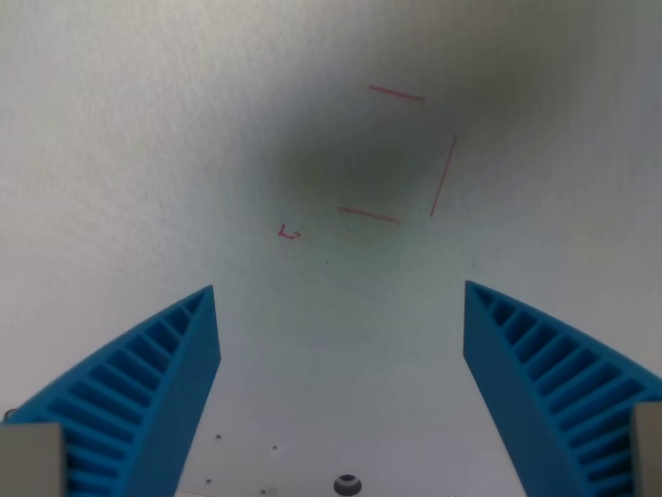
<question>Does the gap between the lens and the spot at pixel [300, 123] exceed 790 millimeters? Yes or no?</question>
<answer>No</answer>
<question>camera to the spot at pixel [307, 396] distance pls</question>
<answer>Seen from the camera, the spot at pixel [307, 396] lies at a depth of 385 millimeters.</answer>
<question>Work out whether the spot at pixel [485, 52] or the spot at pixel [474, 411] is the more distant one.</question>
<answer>In this photo, of the spot at pixel [485, 52] and the spot at pixel [474, 411], the more distant one is the spot at pixel [474, 411].</answer>
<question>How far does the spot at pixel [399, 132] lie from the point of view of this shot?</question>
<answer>From the lens, the spot at pixel [399, 132] is about 321 millimeters away.</answer>
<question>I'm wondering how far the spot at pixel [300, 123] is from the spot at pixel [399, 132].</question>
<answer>The vector from the spot at pixel [399, 132] to the spot at pixel [300, 123] has a length of 51 millimeters.</answer>
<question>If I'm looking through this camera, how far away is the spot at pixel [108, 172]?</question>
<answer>In camera coordinates, the spot at pixel [108, 172] has a depth of 331 millimeters.</answer>
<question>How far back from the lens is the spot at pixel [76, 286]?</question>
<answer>The camera sees the spot at pixel [76, 286] at a depth of 356 millimeters.</answer>
